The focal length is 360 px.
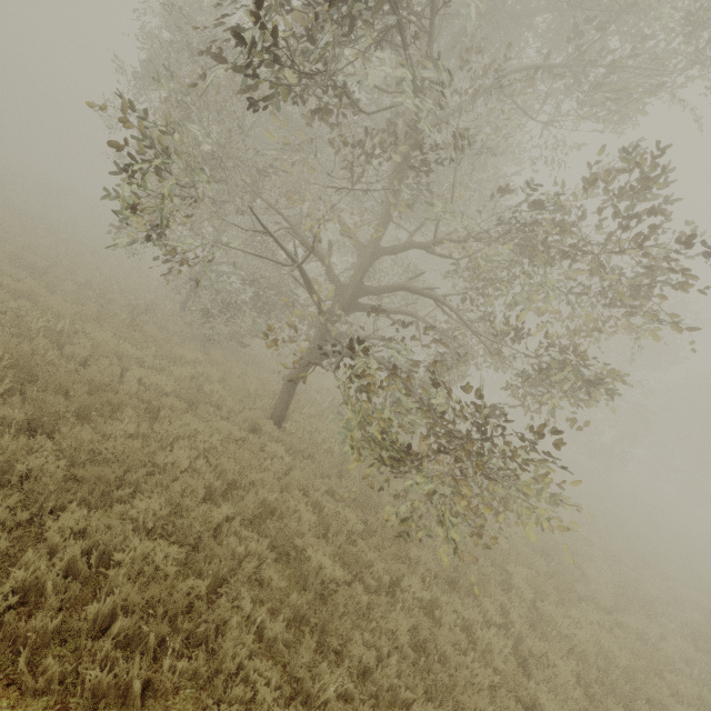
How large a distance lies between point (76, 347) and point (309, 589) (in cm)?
729

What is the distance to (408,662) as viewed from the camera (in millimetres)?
4859

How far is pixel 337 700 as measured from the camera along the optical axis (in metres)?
4.10

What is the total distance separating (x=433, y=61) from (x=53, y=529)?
277 inches

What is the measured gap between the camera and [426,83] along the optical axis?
4.34 meters

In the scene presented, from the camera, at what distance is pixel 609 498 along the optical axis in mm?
20734

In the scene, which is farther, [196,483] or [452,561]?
[452,561]

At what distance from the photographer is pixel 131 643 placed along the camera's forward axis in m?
3.65

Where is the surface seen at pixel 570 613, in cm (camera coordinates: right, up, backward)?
(442, -532, -732)

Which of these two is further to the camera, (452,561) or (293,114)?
(293,114)

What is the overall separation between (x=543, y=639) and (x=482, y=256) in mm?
7105

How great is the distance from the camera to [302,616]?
15.5 feet

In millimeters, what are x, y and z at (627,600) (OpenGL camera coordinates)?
(6906, -6228, -9039)

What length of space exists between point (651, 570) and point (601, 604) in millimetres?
6595

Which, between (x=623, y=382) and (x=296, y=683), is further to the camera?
(x=623, y=382)

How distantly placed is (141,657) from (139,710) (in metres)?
0.48

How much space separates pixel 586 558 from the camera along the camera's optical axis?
10281 mm

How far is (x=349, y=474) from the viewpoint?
29.2ft

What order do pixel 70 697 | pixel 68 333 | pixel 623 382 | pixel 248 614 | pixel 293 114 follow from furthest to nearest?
pixel 293 114 → pixel 68 333 → pixel 623 382 → pixel 248 614 → pixel 70 697

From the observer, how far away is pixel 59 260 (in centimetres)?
1467

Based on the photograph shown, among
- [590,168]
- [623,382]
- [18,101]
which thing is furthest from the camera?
[18,101]

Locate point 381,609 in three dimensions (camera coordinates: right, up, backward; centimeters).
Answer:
(40, -387, -541)

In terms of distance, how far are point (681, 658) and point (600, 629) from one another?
2133mm
